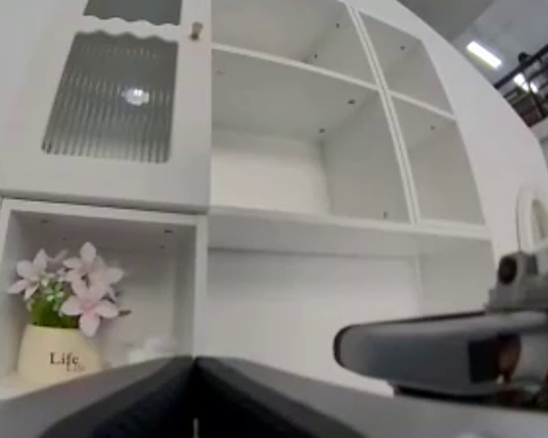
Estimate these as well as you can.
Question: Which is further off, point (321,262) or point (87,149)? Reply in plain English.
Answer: Point (321,262) is more distant.

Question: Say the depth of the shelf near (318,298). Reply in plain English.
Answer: 28.4in.

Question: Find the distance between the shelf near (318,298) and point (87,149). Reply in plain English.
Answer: About 23.6in.

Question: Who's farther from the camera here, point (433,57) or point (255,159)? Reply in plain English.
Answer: The farther one is point (433,57).

